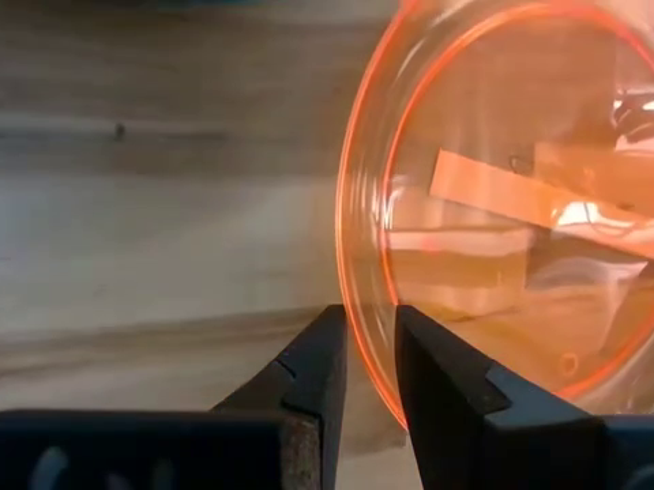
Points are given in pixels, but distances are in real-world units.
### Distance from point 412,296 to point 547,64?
8.2cm.

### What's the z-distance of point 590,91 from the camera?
14.0cm.

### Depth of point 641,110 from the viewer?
14.9cm.

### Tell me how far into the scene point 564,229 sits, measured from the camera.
14.2cm.

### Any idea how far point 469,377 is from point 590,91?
11.8cm.

